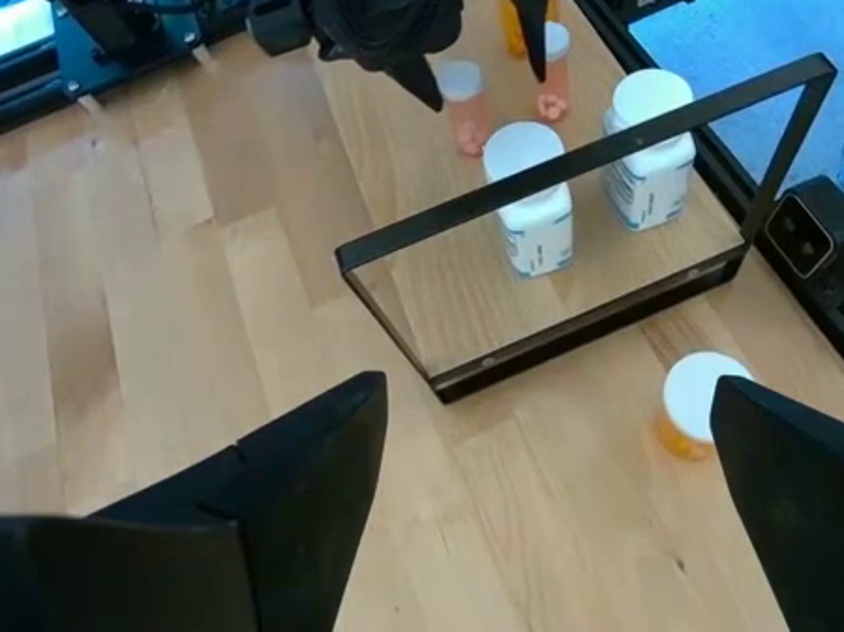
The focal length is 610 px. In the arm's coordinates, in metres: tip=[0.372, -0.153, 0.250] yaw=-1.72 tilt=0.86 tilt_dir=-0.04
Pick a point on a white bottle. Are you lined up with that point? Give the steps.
White bottle: at (526, 143)
Spot straight below the gripper: (577, 560)
Offset right in the image ≈ -0.012 m
Offset up in the image ≈ 0.174 m
Image right, in the arm's axes = (cos(yaw), sin(yaw)) = (cos(-1.72), sin(-1.72)) = (-0.149, -0.989)
Image up, in the arm's axes = (-sin(yaw), cos(yaw)) = (0.989, -0.149)
Move = offset right × image right + offset up × image up = -0.012 × (-0.149, -0.989) + 0.174 × (0.989, -0.149) = (0.174, -0.014) m
New position = tip + move = (0.372, -0.153) + (0.174, -0.014) = (0.546, -0.167) m
Length of the move = √(0.174² + (-0.014)²) = 0.175 m
Lined up (within 0.02 m)? 0.175 ≥ 0.02, so no
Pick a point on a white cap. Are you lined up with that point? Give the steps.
White cap: at (689, 389)
Spot straight below the gripper: (577, 560)
Offset right in the image ≈ 0.060 m
Offset up in the image ≈ 0.070 m
Image right, in the arm's axes = (cos(yaw), sin(yaw)) = (cos(-1.72), sin(-1.72)) = (-0.149, -0.989)
Image up, in the arm's axes = (-sin(yaw), cos(yaw)) = (0.989, -0.149)
Move = offset right × image right + offset up × image up = 0.060 × (-0.149, -0.989) + 0.070 × (0.989, -0.149) = (0.060, -0.070) m
New position = tip + move = (0.372, -0.153) + (0.060, -0.070) = (0.432, -0.223) m
Length of the move = √(0.060² + (-0.070)²) = 0.092 m
Lined up (within 0.02 m)? 0.092 ≥ 0.02, so no
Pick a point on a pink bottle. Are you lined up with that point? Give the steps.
Pink bottle: at (460, 75)
Spot straight below the gripper: (577, 560)
Offset right in the image ≈ -0.049 m
Offset up in the image ≈ 0.248 m
Image right, in the arm's axes = (cos(yaw), sin(yaw)) = (cos(-1.72), sin(-1.72)) = (-0.149, -0.989)
Image up, in the arm's axes = (-sin(yaw), cos(yaw)) = (0.989, -0.149)
Move = offset right × image right + offset up × image up = -0.049 × (-0.149, -0.989) + 0.248 × (0.989, -0.149) = (0.253, 0.012) m
New position = tip + move = (0.372, -0.153) + (0.253, 0.012) = (0.625, -0.141) m
Length of the move = √(0.253² + 0.012²) = 0.253 m
Lined up (within 0.02 m)? 0.253 ≥ 0.02, so no
